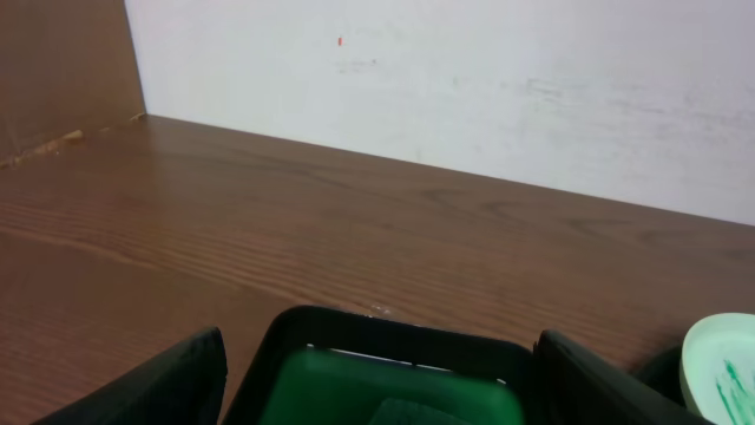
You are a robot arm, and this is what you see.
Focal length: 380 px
> Suppose you drive the end effector forward by 27 cm. Would you still come up short of the white plate at (716, 373)? (Y/N)
N
> Using the camera on the wrist, should the hand be nudged up or down to point right at the white plate at (716, 373)?
down
> am i left of the white plate at (716, 373)
(Y/N)
Y
